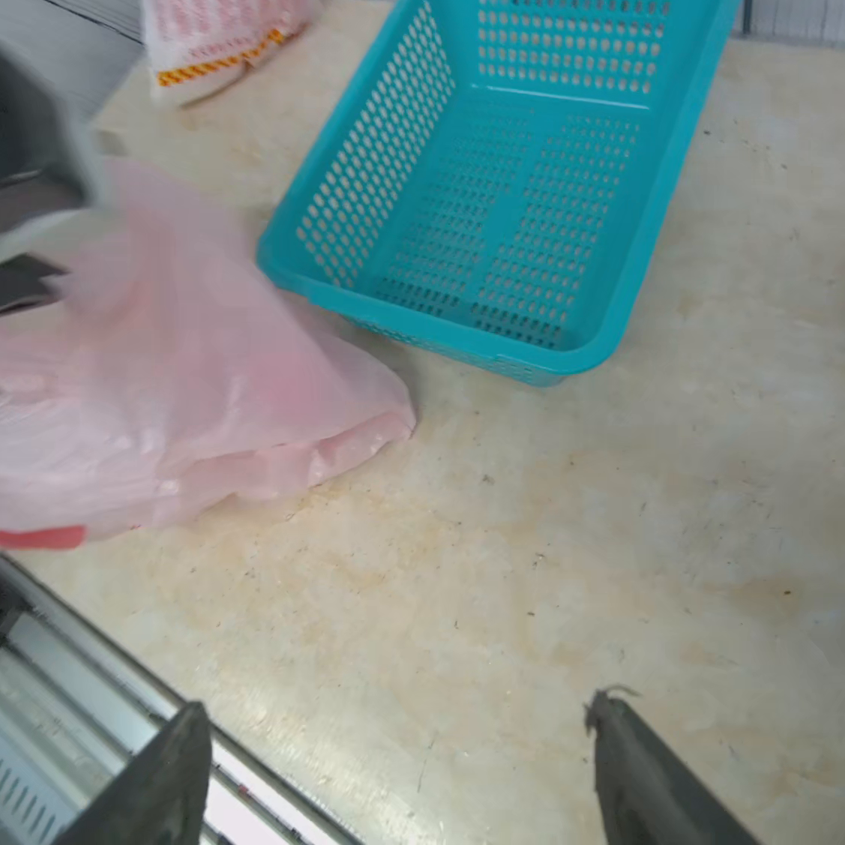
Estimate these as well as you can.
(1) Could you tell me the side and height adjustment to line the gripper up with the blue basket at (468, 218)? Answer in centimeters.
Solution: right by 5.1 / up by 3.9
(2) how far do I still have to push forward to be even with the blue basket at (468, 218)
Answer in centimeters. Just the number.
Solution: 40.7
